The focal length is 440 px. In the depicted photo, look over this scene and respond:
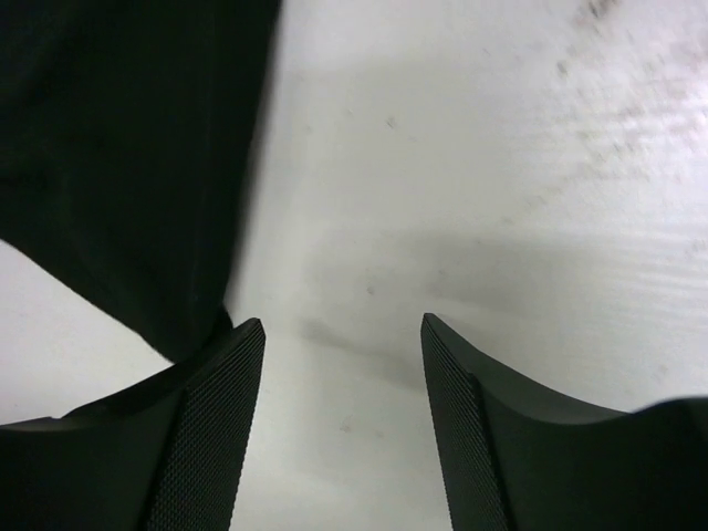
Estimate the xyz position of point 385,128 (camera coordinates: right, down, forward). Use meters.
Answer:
(0.011, -0.052, 0.160)

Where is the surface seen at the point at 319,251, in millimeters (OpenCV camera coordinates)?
(-15, -7, 180)

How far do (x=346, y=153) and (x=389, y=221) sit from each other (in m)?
0.03

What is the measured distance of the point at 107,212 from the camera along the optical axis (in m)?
0.23

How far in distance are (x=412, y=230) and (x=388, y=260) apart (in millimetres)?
15

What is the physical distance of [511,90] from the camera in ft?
0.46

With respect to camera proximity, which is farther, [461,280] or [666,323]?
[461,280]

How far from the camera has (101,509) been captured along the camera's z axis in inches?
2.38

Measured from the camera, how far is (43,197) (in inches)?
9.99

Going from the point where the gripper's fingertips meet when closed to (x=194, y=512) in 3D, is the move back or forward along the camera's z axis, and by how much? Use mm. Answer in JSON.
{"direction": "back", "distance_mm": 62}

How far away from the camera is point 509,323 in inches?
5.87

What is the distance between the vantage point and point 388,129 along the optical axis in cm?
15.9

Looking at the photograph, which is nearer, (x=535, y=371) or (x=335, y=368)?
(x=535, y=371)

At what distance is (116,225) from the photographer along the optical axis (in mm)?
227

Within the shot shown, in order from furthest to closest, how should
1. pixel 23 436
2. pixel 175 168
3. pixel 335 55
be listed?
pixel 175 168 > pixel 335 55 > pixel 23 436

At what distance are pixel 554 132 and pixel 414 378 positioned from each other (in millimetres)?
100

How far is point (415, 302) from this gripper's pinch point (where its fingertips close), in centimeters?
3.2

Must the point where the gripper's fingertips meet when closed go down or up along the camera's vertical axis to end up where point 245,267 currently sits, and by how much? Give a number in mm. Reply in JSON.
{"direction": "up", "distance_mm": 20}

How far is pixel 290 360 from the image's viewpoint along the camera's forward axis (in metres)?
0.20

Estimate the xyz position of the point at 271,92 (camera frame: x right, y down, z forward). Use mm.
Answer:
(-35, -74, 180)

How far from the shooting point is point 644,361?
0.434 ft

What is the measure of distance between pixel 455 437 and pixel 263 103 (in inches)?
5.89

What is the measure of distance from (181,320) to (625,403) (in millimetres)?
190

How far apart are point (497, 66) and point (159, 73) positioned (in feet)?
0.50

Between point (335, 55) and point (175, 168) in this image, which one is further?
point (175, 168)

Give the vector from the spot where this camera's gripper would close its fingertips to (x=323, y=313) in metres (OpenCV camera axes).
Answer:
(-0.009, -0.001, 0.034)

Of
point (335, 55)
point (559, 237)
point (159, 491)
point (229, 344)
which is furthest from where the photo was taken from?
point (335, 55)
